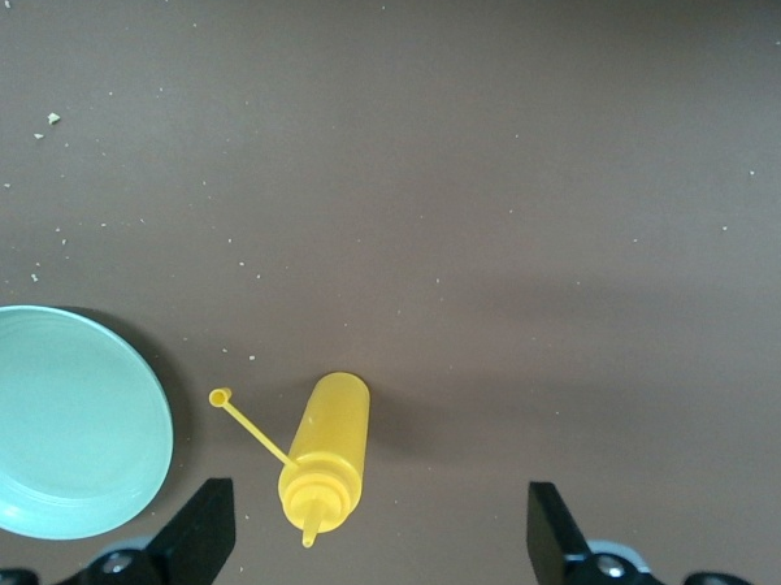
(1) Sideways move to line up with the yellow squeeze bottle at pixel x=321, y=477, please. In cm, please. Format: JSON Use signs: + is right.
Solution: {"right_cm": -4.2}
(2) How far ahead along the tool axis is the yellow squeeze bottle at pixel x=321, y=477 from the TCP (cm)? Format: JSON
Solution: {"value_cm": 10.9}
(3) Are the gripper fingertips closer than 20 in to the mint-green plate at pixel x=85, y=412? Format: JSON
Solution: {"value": true}
